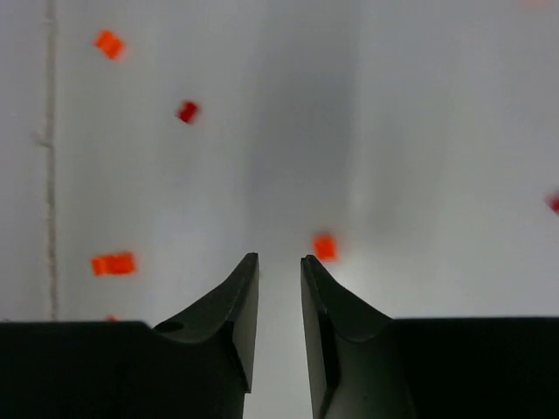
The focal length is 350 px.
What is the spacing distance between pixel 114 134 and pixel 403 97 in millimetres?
234

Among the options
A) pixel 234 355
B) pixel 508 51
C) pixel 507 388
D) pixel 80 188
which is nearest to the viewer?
pixel 507 388

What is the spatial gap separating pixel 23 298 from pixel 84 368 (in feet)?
1.164

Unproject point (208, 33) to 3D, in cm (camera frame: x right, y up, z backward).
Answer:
(-6.1, 14.2, -26.8)

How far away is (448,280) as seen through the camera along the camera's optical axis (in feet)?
0.889

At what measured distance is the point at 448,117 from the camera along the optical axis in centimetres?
25.8

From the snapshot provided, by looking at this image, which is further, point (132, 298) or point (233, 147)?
point (132, 298)

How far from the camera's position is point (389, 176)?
26.7 cm

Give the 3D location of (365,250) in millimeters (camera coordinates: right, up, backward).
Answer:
(64, -30, -275)

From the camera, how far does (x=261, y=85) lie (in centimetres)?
26.9

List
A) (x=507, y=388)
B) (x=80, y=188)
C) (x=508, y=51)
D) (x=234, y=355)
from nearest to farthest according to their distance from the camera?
1. (x=507, y=388)
2. (x=234, y=355)
3. (x=508, y=51)
4. (x=80, y=188)

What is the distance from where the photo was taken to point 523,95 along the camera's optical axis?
251mm

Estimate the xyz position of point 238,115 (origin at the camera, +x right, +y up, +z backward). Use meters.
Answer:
(-0.038, 0.078, -0.273)

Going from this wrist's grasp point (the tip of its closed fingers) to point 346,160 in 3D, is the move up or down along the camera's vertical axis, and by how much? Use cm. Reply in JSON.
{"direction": "up", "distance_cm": 6.3}

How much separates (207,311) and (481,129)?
0.254 meters

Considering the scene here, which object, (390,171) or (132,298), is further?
(132,298)

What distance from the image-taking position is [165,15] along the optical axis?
0.885ft

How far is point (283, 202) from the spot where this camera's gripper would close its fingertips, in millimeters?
132

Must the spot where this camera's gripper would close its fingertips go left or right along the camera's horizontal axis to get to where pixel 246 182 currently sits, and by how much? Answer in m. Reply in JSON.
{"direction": "left", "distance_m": 0.029}

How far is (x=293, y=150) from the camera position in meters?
0.272

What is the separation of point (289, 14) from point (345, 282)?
0.702 feet

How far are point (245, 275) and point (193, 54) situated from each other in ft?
0.727

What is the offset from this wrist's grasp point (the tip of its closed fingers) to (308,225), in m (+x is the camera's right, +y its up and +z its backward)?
(0.021, 0.012, -0.128)

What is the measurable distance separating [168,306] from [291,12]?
0.260 metres

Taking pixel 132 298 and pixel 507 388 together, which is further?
pixel 132 298

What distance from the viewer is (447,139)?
259 mm

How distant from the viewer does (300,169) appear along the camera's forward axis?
0.273m
